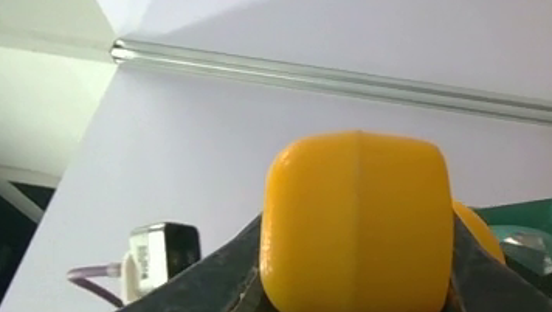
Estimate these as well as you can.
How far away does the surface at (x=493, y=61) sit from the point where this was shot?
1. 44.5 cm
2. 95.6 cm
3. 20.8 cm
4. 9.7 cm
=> 2
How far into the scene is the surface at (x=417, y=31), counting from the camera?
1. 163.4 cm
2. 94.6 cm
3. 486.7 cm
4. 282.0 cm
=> 2
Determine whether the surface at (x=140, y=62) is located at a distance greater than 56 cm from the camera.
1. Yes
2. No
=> 1
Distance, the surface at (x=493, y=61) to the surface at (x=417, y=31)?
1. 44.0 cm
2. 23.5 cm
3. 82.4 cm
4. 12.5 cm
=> 4
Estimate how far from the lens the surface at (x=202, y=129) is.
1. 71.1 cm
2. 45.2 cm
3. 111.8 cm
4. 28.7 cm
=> 3
